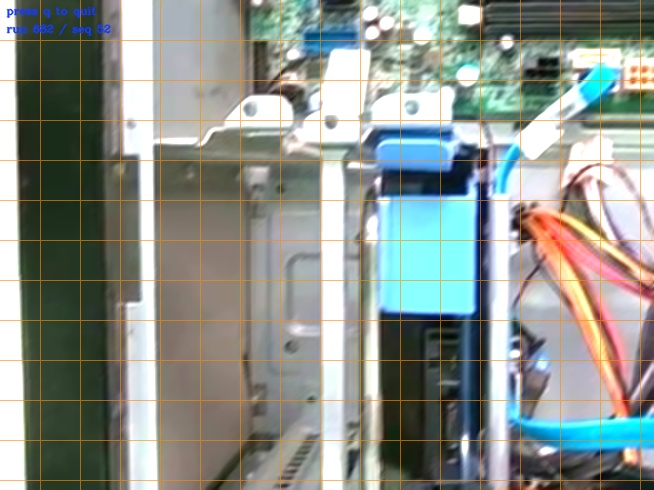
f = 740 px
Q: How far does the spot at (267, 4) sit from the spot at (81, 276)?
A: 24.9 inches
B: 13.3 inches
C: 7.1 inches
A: C: 7.1 inches
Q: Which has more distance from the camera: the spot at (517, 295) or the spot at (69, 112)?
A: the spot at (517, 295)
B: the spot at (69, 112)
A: A: the spot at (517, 295)
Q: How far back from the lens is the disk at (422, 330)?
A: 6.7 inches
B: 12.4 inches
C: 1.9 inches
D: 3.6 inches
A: A: 6.7 inches
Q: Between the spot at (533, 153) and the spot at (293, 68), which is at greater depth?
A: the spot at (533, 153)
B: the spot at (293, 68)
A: B: the spot at (293, 68)
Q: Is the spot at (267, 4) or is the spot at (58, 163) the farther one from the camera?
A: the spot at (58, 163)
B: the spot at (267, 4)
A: B: the spot at (267, 4)
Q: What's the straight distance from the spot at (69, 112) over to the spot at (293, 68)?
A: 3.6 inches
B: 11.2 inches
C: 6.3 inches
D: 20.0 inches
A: C: 6.3 inches
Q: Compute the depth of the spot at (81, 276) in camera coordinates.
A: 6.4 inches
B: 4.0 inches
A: A: 6.4 inches
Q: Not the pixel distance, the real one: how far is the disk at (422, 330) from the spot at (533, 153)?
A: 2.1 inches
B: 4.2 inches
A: B: 4.2 inches
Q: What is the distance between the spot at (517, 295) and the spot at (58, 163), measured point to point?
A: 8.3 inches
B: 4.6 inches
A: A: 8.3 inches
